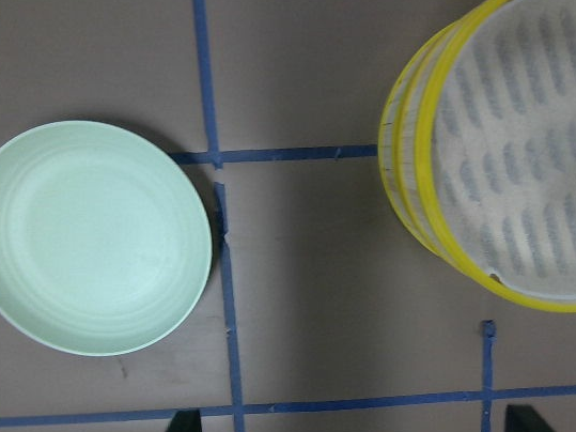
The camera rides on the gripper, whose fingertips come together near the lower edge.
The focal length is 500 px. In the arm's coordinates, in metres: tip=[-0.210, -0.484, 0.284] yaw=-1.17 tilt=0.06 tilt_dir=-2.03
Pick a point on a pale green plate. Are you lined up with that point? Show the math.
Pale green plate: at (89, 235)
Where the gripper would land: (315, 255)
Error right in the image ≈ -0.198 m
Error up in the image ≈ 0.025 m
Image right, in the arm's axes = (cos(yaw), sin(yaw)) = (cos(-1.17), sin(-1.17)) = (0.390, -0.921)
Image up, in the arm's axes = (-sin(yaw), cos(yaw)) = (0.921, 0.390)
Move = error right × image right + error up × image up = -0.198 × (0.390, -0.921) + 0.025 × (0.921, 0.390) = (-0.054, 0.192) m
Goal = tip + move = (-0.210, -0.484) + (-0.054, 0.192) = (-0.264, -0.292) m
Distance to move = √((-0.054)² + 0.192²) = 0.199 m
Lined up (within 0.02 m)? 0.199 ≥ 0.02, so no
